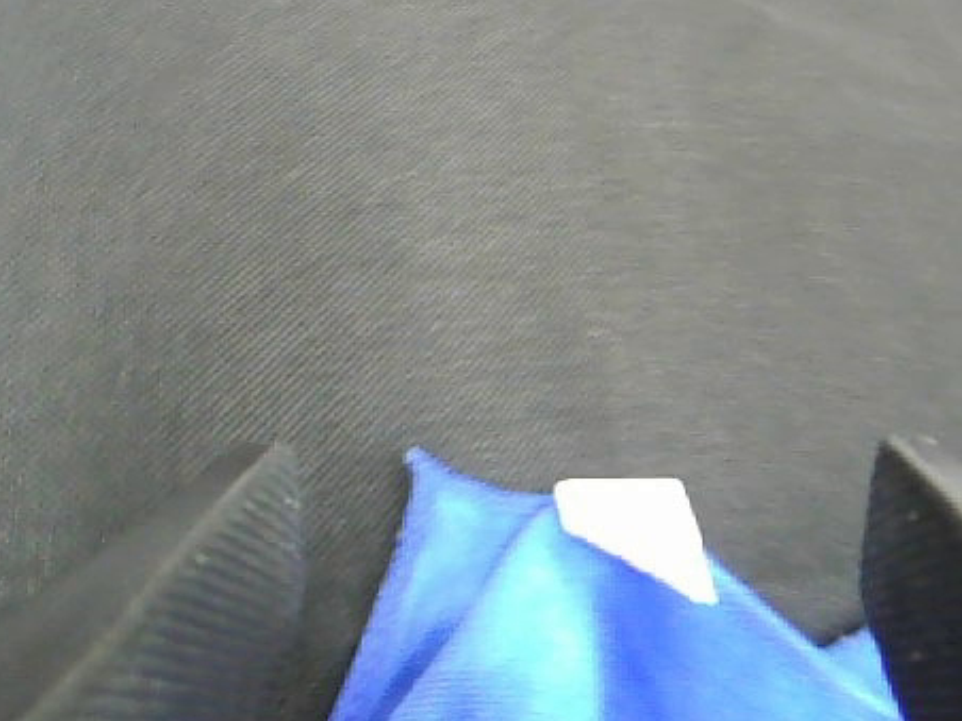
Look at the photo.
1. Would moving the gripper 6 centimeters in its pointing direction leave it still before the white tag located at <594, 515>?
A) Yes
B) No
A) Yes
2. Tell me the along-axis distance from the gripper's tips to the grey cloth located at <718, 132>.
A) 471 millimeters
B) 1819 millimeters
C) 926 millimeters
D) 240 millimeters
D) 240 millimeters
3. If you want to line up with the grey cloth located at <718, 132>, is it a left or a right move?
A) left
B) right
B) right
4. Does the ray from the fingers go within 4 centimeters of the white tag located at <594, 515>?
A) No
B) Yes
A) No
